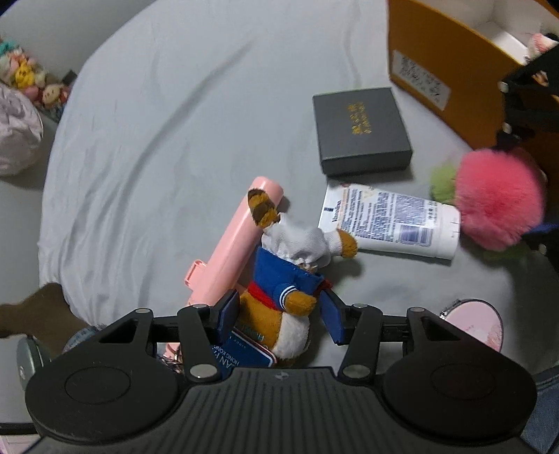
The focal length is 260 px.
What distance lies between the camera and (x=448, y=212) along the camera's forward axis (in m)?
0.164

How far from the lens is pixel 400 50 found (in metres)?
0.179

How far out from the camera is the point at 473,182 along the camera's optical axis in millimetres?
137

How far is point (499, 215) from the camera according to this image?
0.125 meters

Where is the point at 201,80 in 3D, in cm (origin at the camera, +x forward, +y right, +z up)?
(31.4, -11.5, 21.8)

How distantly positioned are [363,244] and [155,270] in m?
0.205

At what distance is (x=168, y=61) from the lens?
372mm

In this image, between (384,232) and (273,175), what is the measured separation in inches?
4.39

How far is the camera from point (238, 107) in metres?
0.273

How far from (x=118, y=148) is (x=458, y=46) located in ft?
1.451

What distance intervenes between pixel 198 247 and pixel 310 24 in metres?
0.346

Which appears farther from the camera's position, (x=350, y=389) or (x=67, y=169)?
(x=67, y=169)

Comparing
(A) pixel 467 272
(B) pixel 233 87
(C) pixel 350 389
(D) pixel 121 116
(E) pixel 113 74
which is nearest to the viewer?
(C) pixel 350 389

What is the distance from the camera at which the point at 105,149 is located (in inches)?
13.81

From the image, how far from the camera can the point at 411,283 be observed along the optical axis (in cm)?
17.8

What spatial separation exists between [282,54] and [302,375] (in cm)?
34.9

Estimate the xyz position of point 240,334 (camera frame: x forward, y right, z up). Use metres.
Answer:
(0.140, -0.024, -0.058)

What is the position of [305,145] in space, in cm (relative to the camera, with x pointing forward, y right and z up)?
(23.3, 2.2, 8.2)

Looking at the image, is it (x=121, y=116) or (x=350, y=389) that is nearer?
(x=350, y=389)

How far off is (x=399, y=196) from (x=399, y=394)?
166 mm

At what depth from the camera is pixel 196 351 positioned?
0.066 meters

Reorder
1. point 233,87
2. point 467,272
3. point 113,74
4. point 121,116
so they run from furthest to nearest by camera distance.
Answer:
point 113,74
point 121,116
point 233,87
point 467,272

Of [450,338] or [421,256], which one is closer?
[450,338]
